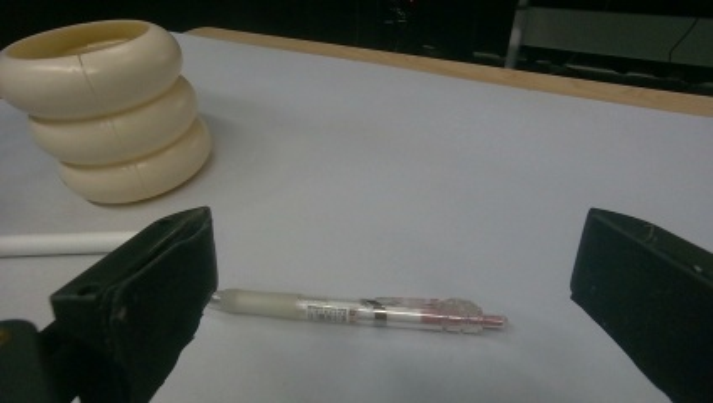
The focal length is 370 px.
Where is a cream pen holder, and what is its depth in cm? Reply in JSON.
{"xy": [93, 79], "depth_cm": 19.7}
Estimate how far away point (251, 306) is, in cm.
17.8
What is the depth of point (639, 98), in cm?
37.3
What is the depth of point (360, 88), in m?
0.380
